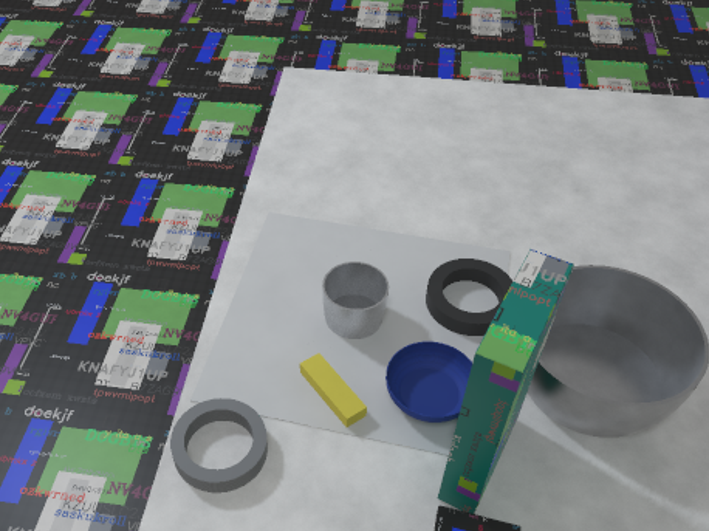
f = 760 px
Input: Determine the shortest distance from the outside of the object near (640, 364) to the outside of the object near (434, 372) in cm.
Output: 4.7
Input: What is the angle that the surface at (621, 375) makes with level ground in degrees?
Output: 0
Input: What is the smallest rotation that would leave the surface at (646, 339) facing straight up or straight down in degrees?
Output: 69
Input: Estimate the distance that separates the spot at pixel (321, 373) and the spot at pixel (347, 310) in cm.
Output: 8.2
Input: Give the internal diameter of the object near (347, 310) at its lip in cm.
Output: 7.6
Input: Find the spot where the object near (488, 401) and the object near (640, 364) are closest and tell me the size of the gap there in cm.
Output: 1.4
